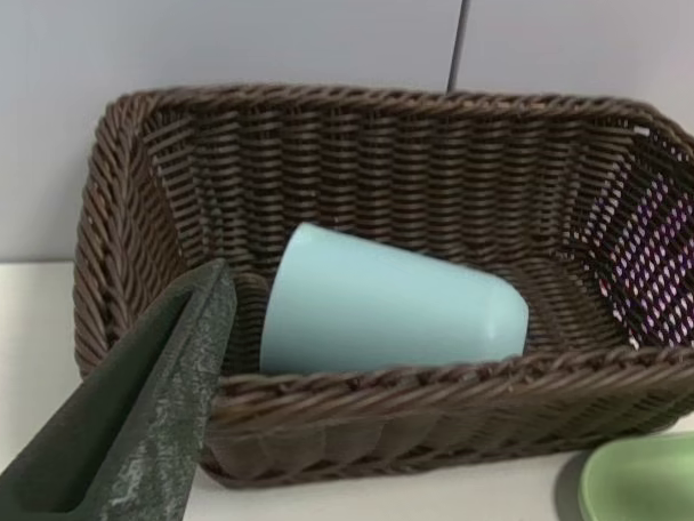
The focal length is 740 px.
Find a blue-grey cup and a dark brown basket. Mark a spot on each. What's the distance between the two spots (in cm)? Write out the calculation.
Blue-grey cup: pixel (389, 302), depth ≈ 29.7 cm
Dark brown basket: pixel (426, 122), depth ≈ 38.1 cm
Difference across the image ≈ 9.5 cm
Depth difference = 38.1 - 29.7 = 8.4 cm
Straight-line distance = √(difference across the image² + depth difference²) = √(9.5² + 8.4²) = 12.7 cm
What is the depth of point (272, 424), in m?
0.23
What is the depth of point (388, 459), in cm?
31.8
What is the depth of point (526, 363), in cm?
25.7
